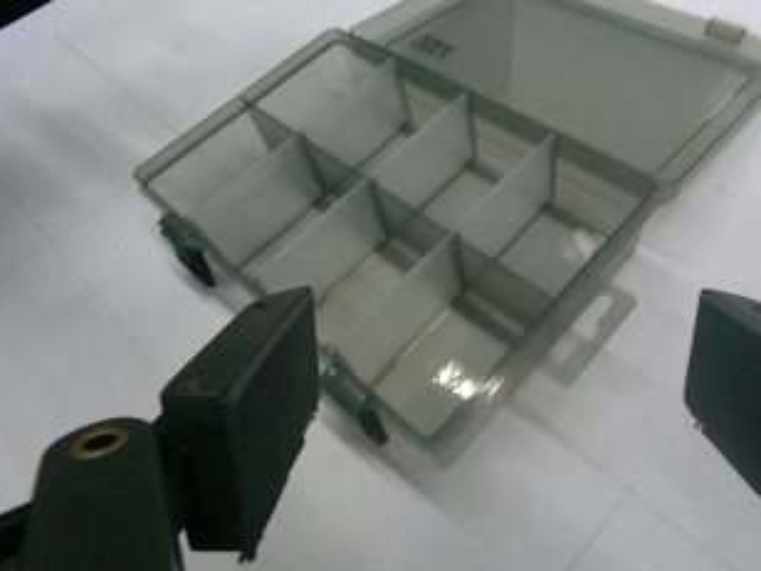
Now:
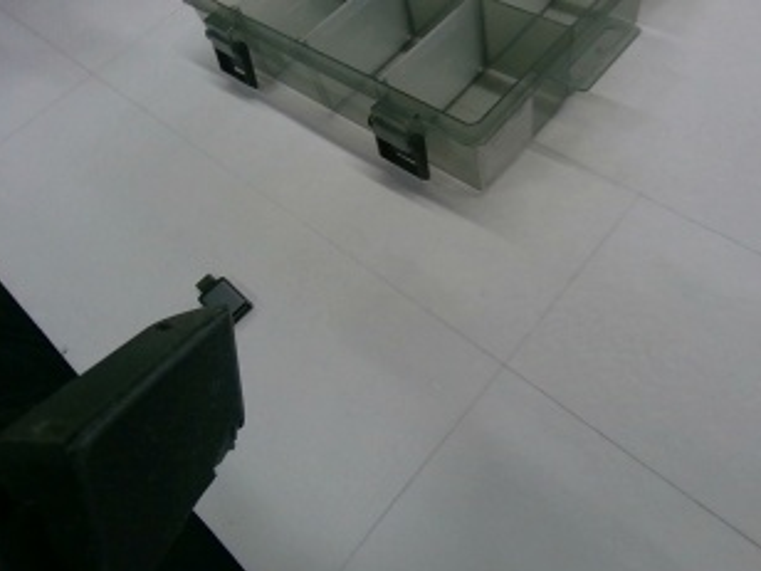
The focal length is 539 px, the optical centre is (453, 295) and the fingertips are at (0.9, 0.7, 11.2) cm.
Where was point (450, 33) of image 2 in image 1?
[425, 273]
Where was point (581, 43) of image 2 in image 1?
[560, 328]
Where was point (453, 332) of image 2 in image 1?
out of view
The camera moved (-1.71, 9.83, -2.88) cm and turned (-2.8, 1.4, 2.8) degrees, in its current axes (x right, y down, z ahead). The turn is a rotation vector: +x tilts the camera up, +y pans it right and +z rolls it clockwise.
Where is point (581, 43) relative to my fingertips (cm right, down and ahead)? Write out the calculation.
Same point in image 1: (560, 328)
Lens distortion: small
With the camera's turn undone = (560, 328) rotated by (2.8, -1.4, -2.8) degrees = (547, 297)
Parallax in y = 297 - 43 = 254 px
Pixels from centre = 297 - 295 = 2 px
Depth = (focal length * move down - pixels from centre * move ahead) / parallax = (539 * 9.83 - 2 * (-2.88)) / 254 = (5298.37 - (-5.76)) / 254 = 5304.13 / 254 = 20.9 cm
Right of the camera = (x - centre x) * depth / focal length = (581 - 453) * 20.9 / 539 = 5.0 cm
Down from the camera = (y - centre y) * depth / focal length = (43 - 295) * 20.9 / 539 = -9.8 cm
Offset = (right, down, depth) - fingertips = (5.0, -9.8, 20.9) - (0.9, 0.7, 11.2) = (4.1, -10.5, 9.7) cm
Would the fingertips close on that exact spot? no
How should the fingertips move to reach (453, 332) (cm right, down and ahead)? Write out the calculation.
Same point in image 1: out of view, so can't triangulate
Depth ≈ 20.7 cm
Right of the camera = (x - centre x) * depth / focal length = (453 - 453) * 20.7 / 539 = 0.0 cm
Down from the camera = (y - centre y) * depth / focal length = (332 - 295) * 20.7 / 539 = 1.4 cm
Offset = (right, down, depth) - fingertips = (0.0, 1.4, 20.7) - (0.9, 0.7, 11.2) = (-0.9, 0.7, 9.5) cm
Would the fingertips close on that exact spot? no
